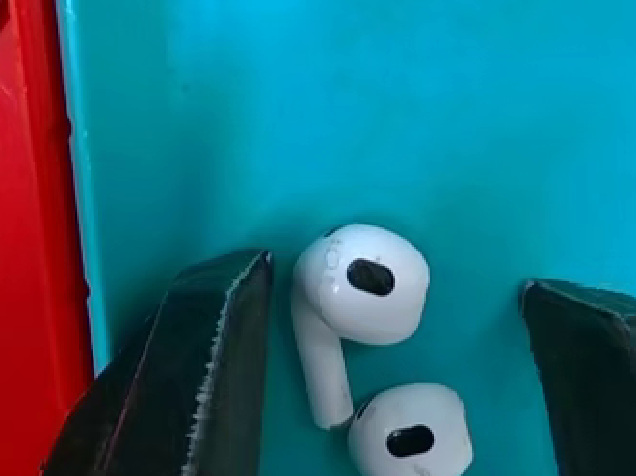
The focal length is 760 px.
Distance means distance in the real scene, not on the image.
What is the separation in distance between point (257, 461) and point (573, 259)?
0.161 feet

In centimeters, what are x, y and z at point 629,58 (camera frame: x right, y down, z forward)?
(3.9, -2.3, 9.4)

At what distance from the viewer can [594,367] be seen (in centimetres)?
8.4

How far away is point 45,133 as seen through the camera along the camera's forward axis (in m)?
0.08

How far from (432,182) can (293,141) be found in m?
0.02

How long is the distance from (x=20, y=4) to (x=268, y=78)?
0.03 metres

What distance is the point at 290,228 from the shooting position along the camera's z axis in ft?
0.34

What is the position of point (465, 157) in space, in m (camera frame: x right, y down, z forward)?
(0.019, -0.010, 0.097)

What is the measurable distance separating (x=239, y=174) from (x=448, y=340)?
3.7 cm

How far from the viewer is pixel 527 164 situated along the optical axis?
0.10 metres

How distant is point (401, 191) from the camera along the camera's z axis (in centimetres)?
9.9

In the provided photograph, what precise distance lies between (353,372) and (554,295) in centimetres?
3.0

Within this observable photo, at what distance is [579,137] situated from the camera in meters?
0.10

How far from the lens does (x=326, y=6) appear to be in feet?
0.30

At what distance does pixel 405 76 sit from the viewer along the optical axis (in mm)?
94

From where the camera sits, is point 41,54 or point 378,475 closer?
point 41,54

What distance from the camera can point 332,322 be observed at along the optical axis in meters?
0.10

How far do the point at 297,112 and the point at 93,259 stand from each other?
0.03 m

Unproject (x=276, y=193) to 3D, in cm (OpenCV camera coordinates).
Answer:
(-0.5, -0.6, 10.1)

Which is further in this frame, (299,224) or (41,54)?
(299,224)
